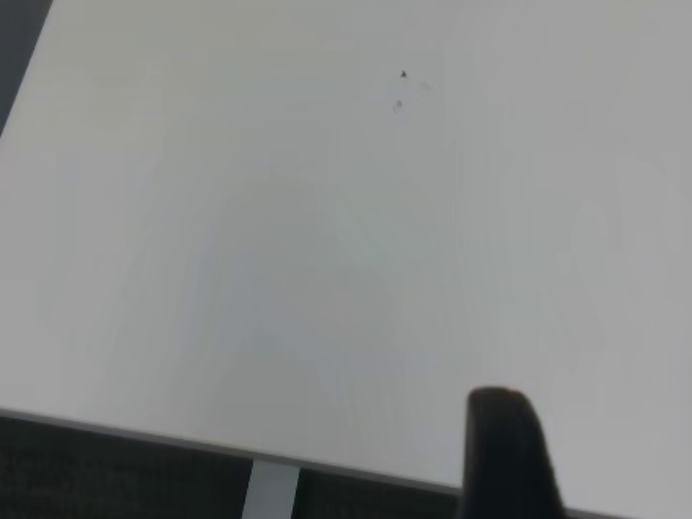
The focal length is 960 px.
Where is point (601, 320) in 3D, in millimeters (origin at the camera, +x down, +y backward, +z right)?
(32, -505, 133)

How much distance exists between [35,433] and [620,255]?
1.108 meters

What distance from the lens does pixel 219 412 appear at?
48.4 centimetres

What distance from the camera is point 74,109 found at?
1.839ft

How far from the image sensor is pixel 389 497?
1.372 m

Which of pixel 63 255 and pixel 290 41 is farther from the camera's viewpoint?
pixel 290 41

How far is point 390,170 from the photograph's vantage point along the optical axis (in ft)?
1.784

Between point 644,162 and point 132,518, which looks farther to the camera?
point 132,518

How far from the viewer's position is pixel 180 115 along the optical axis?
55.9 centimetres

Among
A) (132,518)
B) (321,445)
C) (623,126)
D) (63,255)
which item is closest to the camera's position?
(321,445)

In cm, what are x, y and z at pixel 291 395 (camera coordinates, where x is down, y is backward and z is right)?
(6.9, -48.7, -2.7)

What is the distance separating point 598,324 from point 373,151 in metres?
0.157

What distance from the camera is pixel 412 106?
56.2cm

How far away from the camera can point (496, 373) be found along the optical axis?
492mm

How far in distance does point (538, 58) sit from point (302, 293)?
8.12 inches

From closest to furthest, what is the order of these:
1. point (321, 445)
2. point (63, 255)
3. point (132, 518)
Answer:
point (321, 445) < point (63, 255) < point (132, 518)

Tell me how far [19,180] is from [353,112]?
7.56 inches

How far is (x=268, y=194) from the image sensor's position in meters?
0.537

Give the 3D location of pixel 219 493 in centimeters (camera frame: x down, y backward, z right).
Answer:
(33.2, -137.9, -17.9)

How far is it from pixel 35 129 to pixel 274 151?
0.138 meters

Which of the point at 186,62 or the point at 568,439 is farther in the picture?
the point at 186,62

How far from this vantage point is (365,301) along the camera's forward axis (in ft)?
1.671

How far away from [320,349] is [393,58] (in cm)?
19.0
